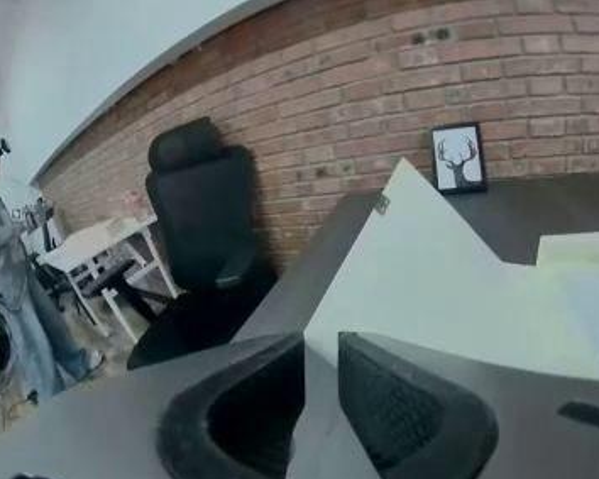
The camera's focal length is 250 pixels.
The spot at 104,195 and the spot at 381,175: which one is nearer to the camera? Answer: the spot at 381,175
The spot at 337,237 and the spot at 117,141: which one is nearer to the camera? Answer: the spot at 337,237
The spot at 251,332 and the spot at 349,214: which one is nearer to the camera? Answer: the spot at 251,332
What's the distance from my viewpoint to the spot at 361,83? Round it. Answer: 26 inches
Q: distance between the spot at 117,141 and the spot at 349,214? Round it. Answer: 58 inches
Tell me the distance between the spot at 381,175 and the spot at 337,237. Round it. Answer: 13 inches
